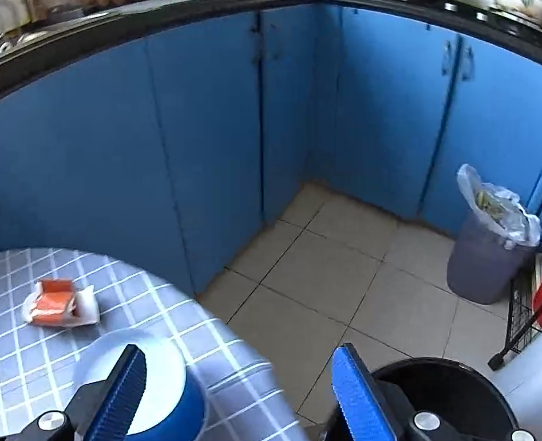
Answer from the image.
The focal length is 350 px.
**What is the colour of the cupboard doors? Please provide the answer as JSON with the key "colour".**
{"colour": "blue"}

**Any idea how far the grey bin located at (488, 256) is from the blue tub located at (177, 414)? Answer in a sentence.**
The distance is about 99.0 centimetres.

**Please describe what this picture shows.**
The picture shows a room with fitted cupboards and a tiled floor, with a checked surface bearing a small packet and a round container in the foreground and a lined bin on the right.

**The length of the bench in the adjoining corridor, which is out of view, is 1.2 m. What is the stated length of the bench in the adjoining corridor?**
The stated length of the bench is 1.2 m.

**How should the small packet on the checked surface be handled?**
It should be grasped gently so that its wrapping is not crushed or torn.

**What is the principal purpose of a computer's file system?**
A file system organises how data is stored on and retrieved from a storage device.

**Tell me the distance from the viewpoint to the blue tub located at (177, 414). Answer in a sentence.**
It's 16.3 centimetres away.

